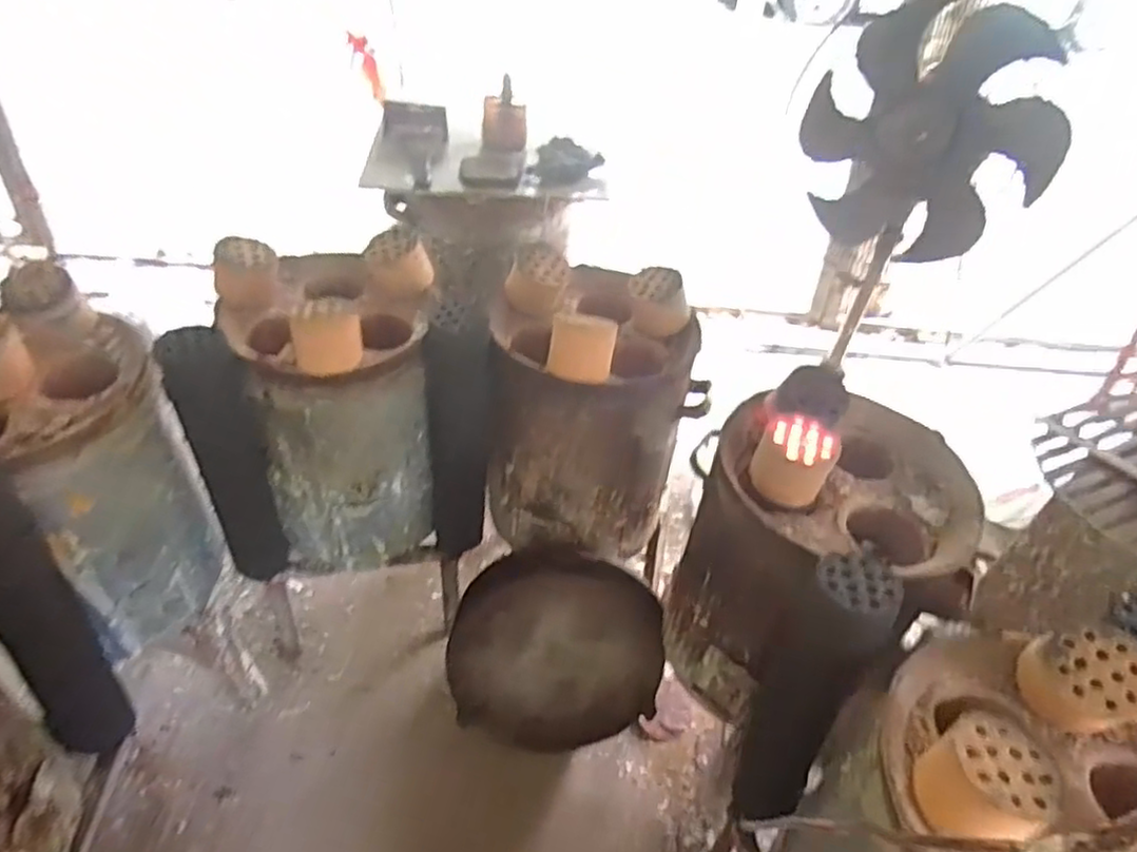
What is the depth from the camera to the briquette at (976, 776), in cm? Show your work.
Edge pixels: (911, 776), (1060, 776)
True span parallel to the image plane ≈ 13.8 cm
Span in pixels = 1060 - 911 = 149 px
Focal length ≈ 710 px
Distance = focal length * true span / span in pixels = 710 * 13.8 / 149 = 65.8 cm
